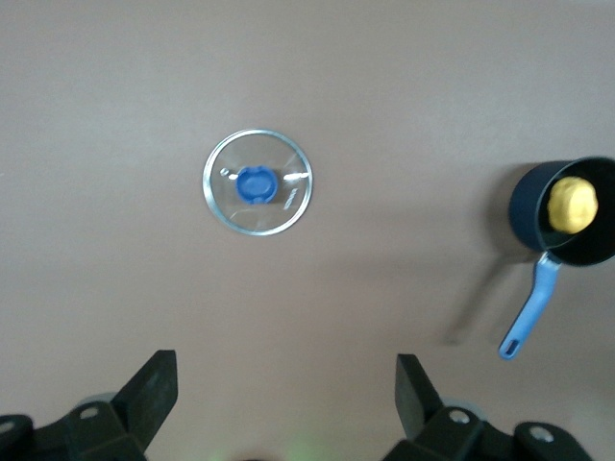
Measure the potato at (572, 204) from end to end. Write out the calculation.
True span ≈ 9.3 cm
Edge pixels: (565, 233), (580, 177)
Apparent span = √((580 − 565)² + (233 − 177)²) = 58 px
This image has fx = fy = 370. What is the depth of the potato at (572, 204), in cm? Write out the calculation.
Depth = focal length × true span ÷ apparent span = 370 × 9.3 ÷ 58 = 59.3 cm
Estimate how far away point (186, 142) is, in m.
0.593
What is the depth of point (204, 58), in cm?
57.1
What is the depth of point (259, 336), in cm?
65.8
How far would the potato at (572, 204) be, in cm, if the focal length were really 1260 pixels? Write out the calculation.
Depth = focal length × true span ÷ apparent span = 1260 × 9.3 ÷ 58 = 202.0 cm
